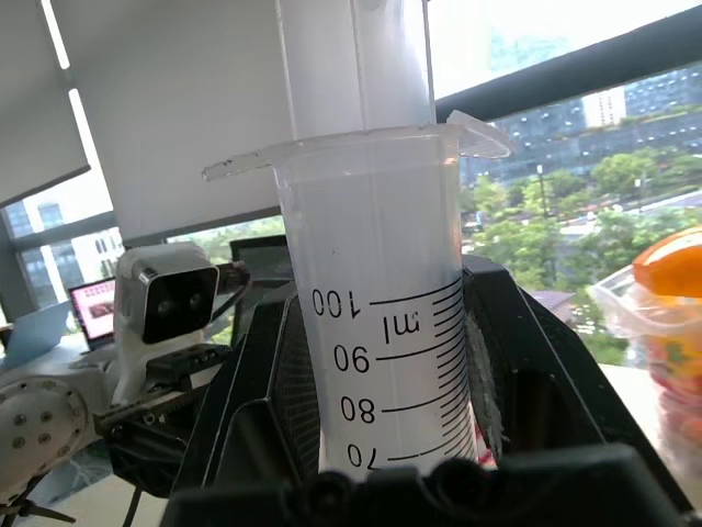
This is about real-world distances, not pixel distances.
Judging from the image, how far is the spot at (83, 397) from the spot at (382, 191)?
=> The straight-line distance between the spot at (83, 397) and the spot at (382, 191) is 242mm.
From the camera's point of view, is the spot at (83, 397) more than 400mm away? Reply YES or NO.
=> NO
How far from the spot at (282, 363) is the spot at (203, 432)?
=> As the crow flies, the spot at (203, 432) to the spot at (282, 363) is 16mm.
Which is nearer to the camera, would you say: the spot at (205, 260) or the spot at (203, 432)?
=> Out of the spot at (205, 260) and the spot at (203, 432), closest to the camera is the spot at (203, 432).
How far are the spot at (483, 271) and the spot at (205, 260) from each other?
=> The distance of the spot at (483, 271) from the spot at (205, 260) is about 175mm.
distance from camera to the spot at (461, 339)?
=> The picture puts the spot at (461, 339) at a depth of 83mm.
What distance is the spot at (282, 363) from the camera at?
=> The camera sees the spot at (282, 363) at a depth of 72mm.
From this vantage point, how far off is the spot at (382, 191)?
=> In this image, the depth of the spot at (382, 191) is roughly 72mm.
